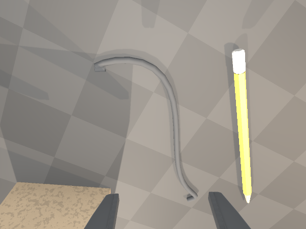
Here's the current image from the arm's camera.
**the depth at point <63, 135>?**
The camera is 6.5in from point <63, 135>.

**Can you tell how far point <191, 39> is from the camera?**
Around 5.1in.

**Say the depth of the pencil at <242, 118>.**
It's 5.9in away.

